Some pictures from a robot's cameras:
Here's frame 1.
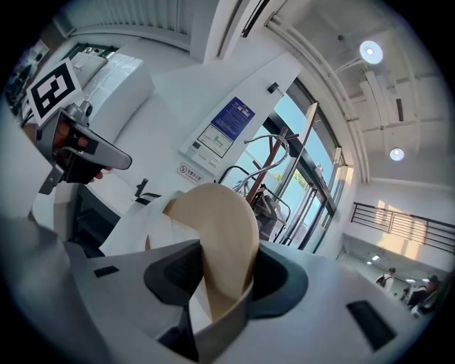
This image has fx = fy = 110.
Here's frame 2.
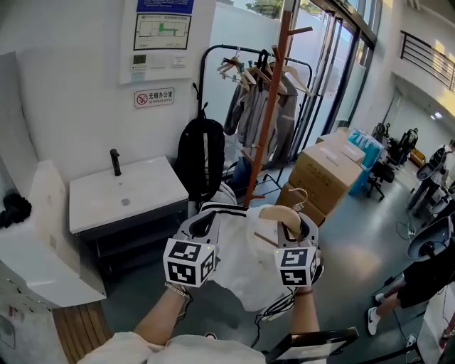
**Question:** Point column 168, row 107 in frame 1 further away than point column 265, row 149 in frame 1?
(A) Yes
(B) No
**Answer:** (B) No

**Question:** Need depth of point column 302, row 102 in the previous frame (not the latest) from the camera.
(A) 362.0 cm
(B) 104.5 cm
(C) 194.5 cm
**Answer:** (C) 194.5 cm

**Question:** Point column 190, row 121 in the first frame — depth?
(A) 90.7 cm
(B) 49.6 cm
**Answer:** (A) 90.7 cm

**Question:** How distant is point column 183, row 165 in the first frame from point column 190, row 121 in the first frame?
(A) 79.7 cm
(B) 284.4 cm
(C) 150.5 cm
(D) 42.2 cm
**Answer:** (D) 42.2 cm

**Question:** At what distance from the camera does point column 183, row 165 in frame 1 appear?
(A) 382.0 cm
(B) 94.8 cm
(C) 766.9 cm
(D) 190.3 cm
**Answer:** (B) 94.8 cm

